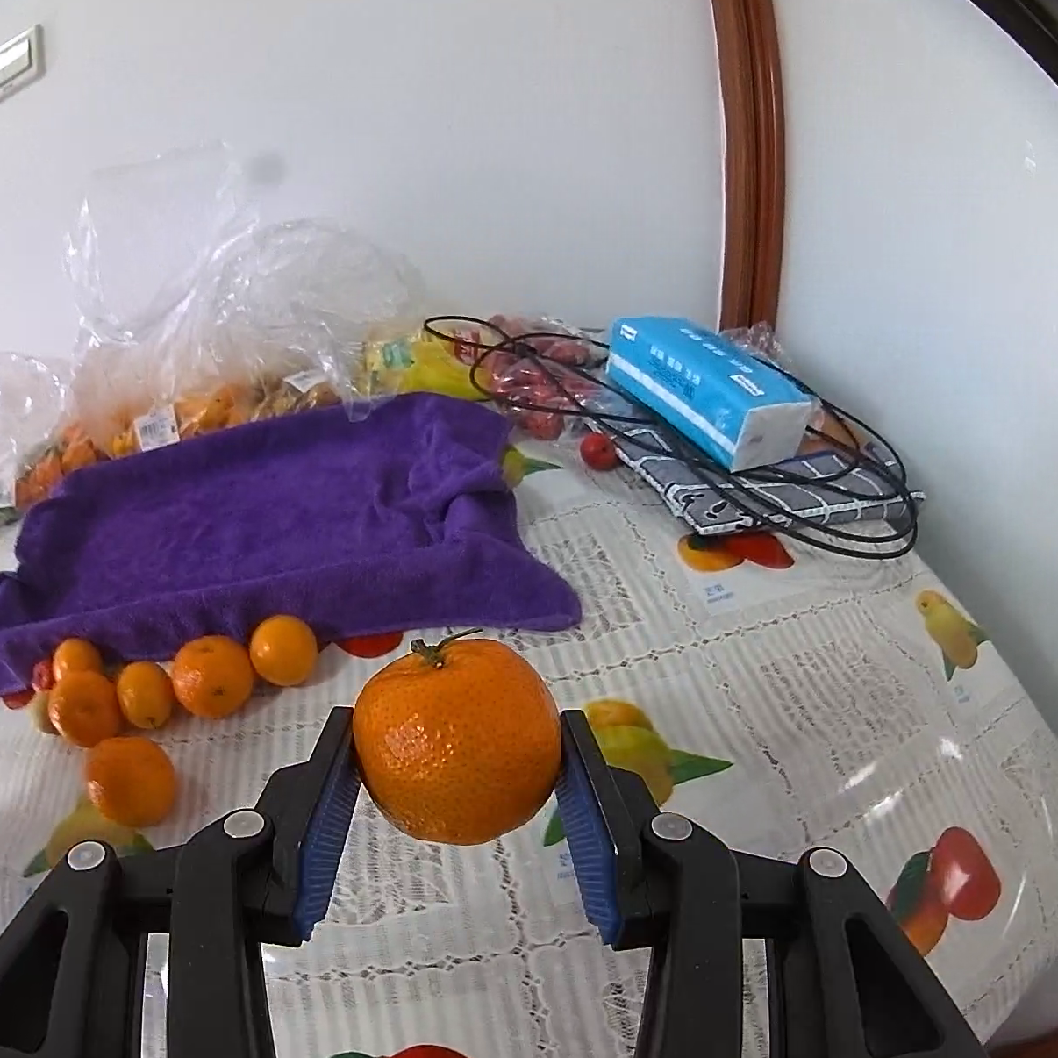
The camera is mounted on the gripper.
**Compared to 0.84 in, is the large orange @ 454,723 wider? Yes or no?**
yes

**What distance separates the blue tissue pack @ 722,398 from the large orange @ 454,723? Give it in inches. Leave out the unit.**
12.9

**If I'm looking through this camera, how far away is the large orange @ 454,723? Give it in inches. Leave out the unit.**
3.8

